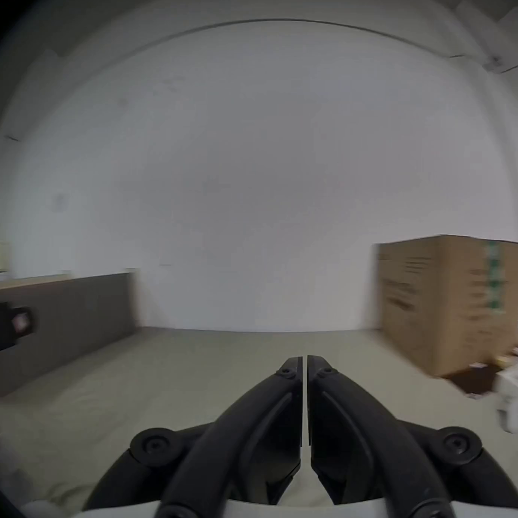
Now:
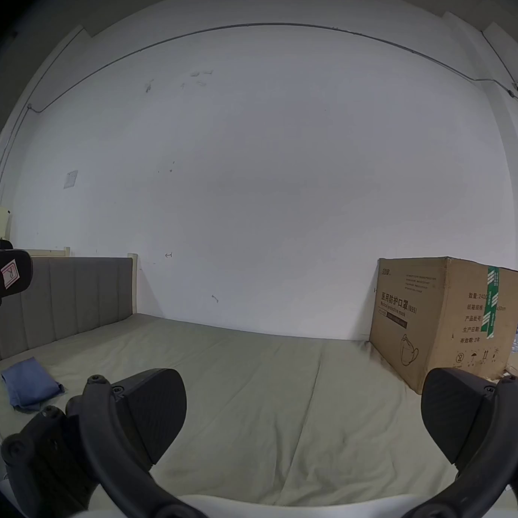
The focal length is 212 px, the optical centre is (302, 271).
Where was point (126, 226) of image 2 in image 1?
[122, 243]
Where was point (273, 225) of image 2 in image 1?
[266, 224]
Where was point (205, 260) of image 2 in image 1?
[203, 266]
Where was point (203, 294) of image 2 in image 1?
[205, 300]
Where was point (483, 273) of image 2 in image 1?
[480, 248]
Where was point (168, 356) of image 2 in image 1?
[178, 367]
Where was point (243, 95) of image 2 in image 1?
[221, 98]
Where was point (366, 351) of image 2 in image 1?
[377, 340]
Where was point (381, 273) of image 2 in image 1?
[380, 259]
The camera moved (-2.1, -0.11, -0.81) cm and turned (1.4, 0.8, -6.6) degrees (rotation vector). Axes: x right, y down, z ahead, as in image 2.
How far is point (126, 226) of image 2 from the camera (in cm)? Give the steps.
Same point in image 1: (122, 243)
Lens distortion: too large to triangulate
Estimated depth ≈ 109.1 cm
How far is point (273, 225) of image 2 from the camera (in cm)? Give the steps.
Same point in image 1: (266, 224)
Lens distortion: small
With the camera's turn undone = (266, 224) rotated by (-1.4, -0.8, 6.6) degrees = (268, 225)
Disparity in x = 268 - 273 = -5 px, too small to triangulate
Estimated depth ≈ 115.1 cm
